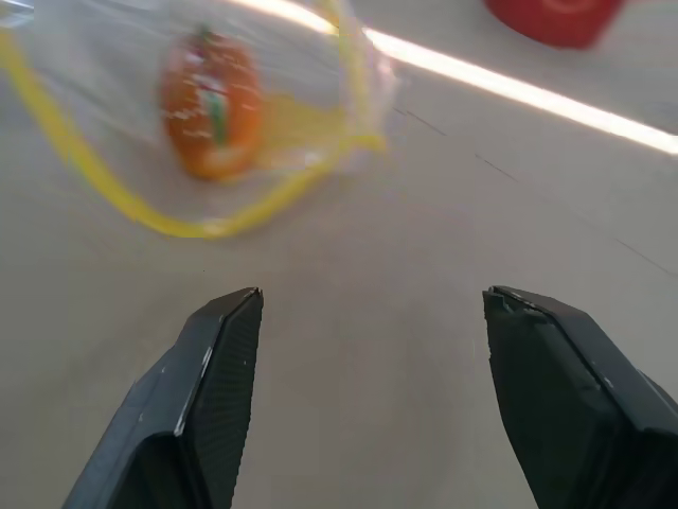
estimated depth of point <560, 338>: 0.069 m
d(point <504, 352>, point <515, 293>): 0.013 m
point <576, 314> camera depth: 0.073 m
